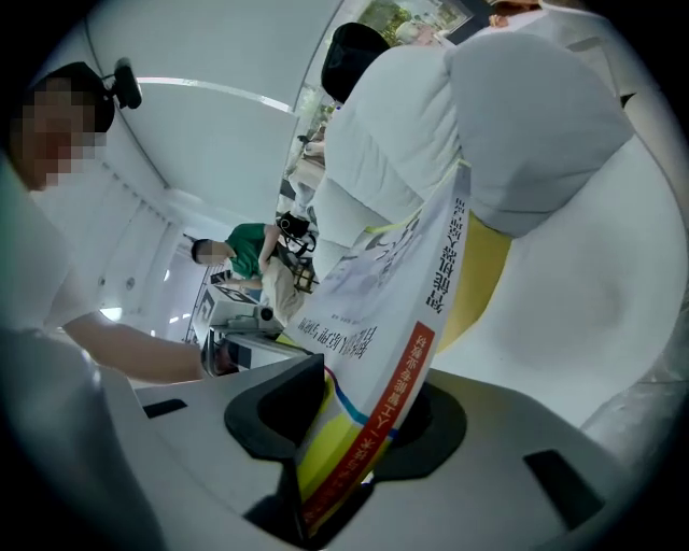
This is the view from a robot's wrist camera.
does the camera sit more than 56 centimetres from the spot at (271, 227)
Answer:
Yes.
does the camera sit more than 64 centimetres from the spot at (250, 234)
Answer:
Yes.
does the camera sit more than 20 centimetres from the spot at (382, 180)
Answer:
Yes.
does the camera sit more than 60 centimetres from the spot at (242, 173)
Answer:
Yes.
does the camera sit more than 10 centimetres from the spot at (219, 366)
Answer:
Yes.
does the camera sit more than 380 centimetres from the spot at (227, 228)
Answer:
No.
